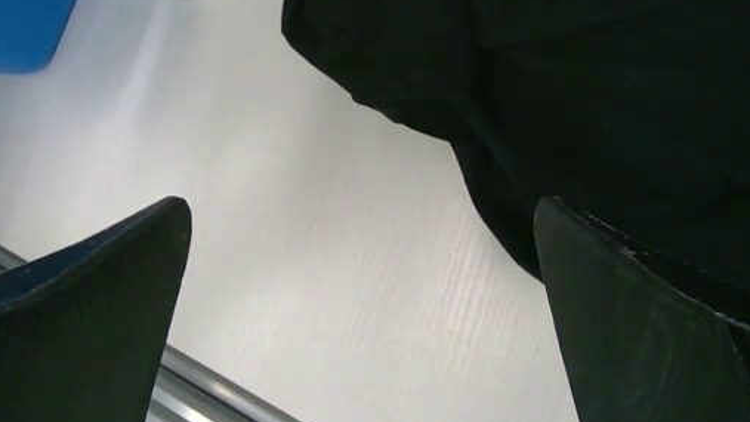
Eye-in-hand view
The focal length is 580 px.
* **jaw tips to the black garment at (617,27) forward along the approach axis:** 0.147 meters
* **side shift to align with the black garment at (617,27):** right: 0.127 meters
